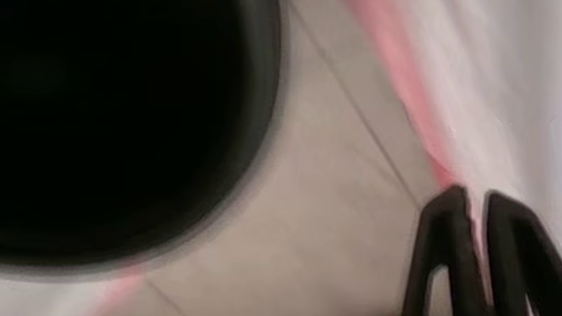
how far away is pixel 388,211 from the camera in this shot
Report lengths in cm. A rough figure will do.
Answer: 62 centimeters
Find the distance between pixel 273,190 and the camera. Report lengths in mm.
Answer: 635 millimeters
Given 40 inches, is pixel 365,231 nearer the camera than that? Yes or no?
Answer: yes
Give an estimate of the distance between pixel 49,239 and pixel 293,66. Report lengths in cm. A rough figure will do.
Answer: 26 centimeters
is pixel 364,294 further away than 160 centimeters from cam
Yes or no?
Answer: no
